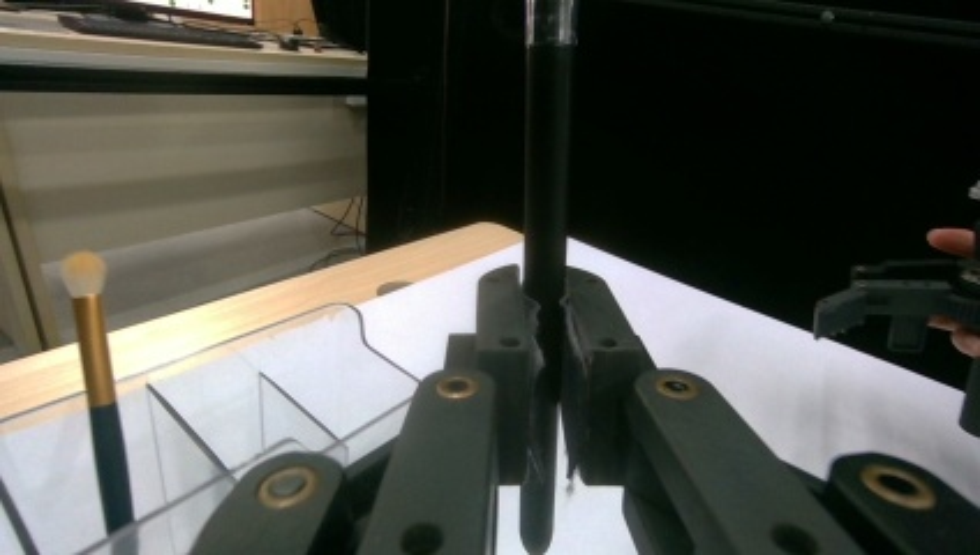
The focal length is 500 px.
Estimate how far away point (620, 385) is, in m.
0.076
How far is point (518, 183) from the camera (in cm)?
146.9
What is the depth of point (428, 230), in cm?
163.5
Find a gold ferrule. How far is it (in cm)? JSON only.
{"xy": [91, 317], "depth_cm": 15.6}
